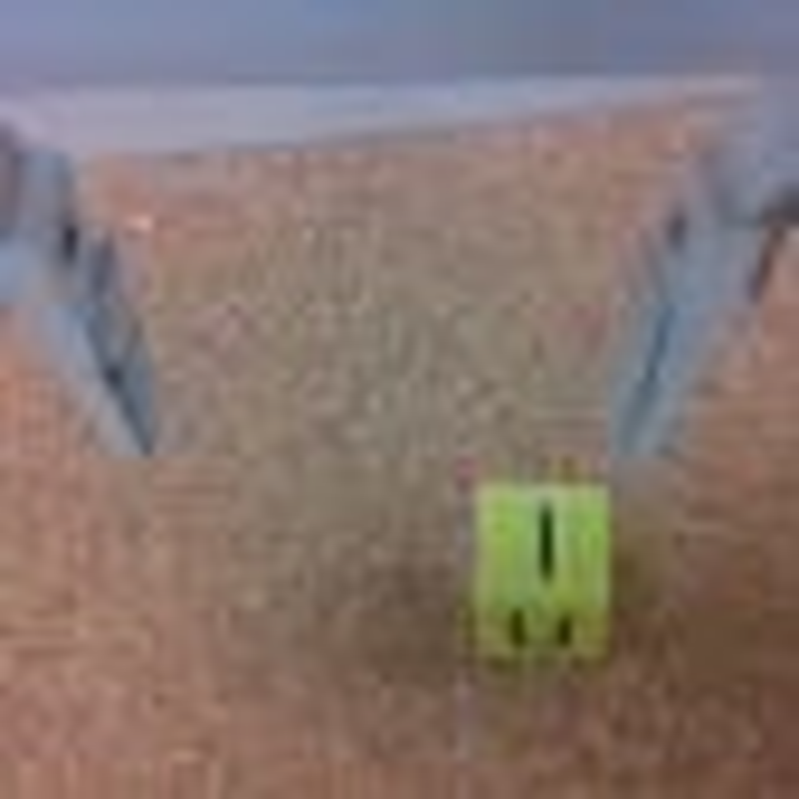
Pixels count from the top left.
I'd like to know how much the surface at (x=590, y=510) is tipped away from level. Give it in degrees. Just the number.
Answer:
5
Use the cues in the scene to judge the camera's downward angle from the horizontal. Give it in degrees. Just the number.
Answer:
54
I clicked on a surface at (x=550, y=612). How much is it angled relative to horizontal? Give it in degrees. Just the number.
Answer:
87
